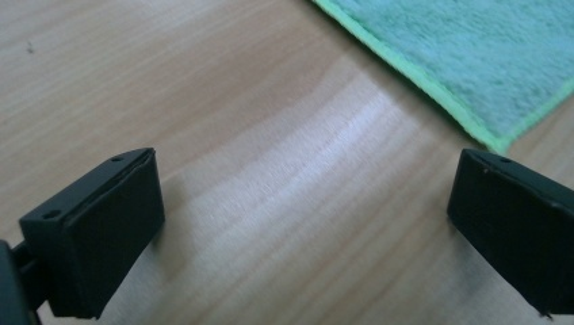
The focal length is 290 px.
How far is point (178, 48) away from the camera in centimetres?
12.1

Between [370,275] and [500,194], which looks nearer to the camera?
[500,194]

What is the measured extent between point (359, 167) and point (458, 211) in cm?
3.3

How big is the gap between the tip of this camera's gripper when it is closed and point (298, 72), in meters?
0.043

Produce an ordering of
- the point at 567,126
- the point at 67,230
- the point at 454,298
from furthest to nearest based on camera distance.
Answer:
the point at 567,126 → the point at 454,298 → the point at 67,230

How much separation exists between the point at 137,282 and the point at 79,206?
0.043 m

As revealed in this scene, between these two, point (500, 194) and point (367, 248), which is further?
point (367, 248)

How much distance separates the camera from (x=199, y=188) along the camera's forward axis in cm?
9.9

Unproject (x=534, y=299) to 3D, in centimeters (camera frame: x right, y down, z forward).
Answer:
(5.4, 3.0, 6.3)

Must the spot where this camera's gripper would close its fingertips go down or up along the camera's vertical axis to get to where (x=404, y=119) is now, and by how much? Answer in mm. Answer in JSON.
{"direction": "up", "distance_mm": 23}

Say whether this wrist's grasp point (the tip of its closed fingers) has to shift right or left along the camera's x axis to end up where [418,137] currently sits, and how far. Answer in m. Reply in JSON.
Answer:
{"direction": "right", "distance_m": 0.038}

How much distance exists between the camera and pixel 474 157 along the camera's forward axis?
0.253 feet

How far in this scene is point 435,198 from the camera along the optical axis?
9.9 centimetres

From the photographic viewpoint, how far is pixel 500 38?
12.5 cm

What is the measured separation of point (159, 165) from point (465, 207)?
97 millimetres

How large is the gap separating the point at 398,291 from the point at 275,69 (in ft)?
0.297

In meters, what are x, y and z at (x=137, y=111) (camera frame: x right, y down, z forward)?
(-0.056, -0.019, 0.110)

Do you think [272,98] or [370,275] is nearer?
[370,275]

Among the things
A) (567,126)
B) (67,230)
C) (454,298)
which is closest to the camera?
(67,230)

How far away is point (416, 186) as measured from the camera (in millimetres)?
101

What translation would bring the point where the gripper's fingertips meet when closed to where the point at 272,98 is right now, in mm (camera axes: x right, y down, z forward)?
(-16, -31, 0)

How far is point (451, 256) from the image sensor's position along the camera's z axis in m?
0.092

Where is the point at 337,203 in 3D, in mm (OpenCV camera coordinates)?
(17, 14, 98)

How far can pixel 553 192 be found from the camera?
0.061 m

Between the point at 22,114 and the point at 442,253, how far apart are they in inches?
6.16

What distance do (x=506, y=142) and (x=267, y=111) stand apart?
0.089 meters

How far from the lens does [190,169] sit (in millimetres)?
102
